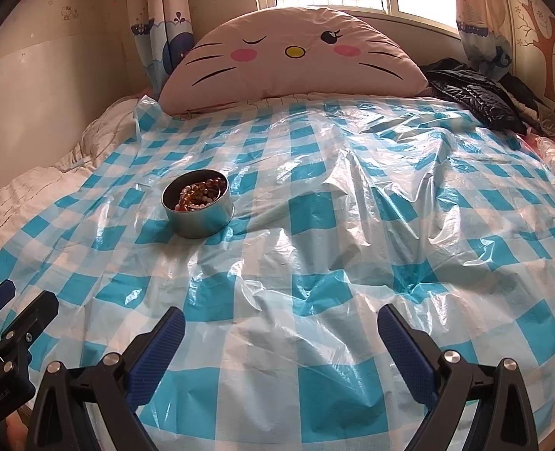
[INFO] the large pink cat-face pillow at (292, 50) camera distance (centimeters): 71.2
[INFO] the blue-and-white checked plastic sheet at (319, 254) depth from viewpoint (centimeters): 25.0
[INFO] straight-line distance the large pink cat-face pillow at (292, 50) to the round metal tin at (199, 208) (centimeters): 78.2
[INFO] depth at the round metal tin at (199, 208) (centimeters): 28.4
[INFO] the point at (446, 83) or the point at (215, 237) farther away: point at (446, 83)
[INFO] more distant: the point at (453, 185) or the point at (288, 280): point at (453, 185)
